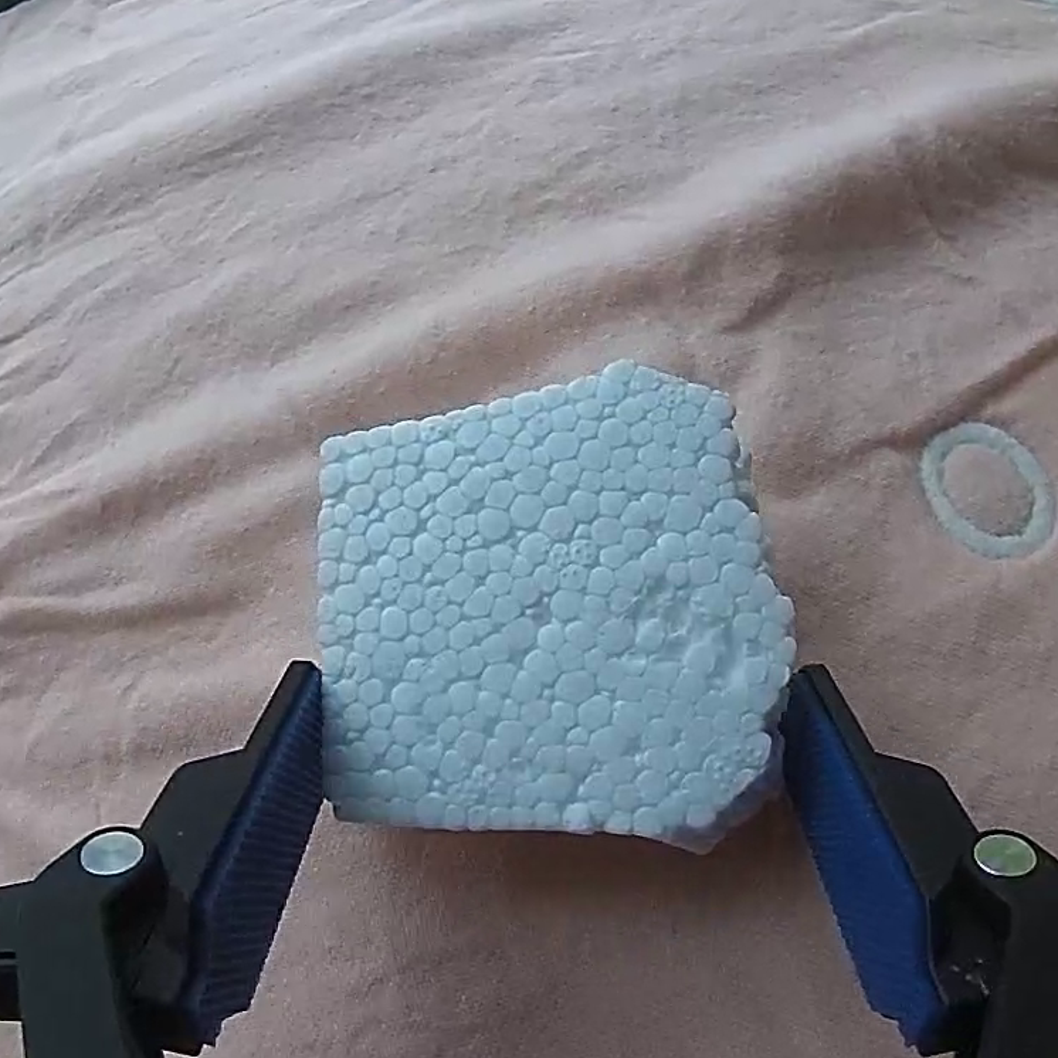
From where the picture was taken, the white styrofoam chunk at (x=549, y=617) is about 11.0 cm away.
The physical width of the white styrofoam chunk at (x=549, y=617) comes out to 6.4 cm.
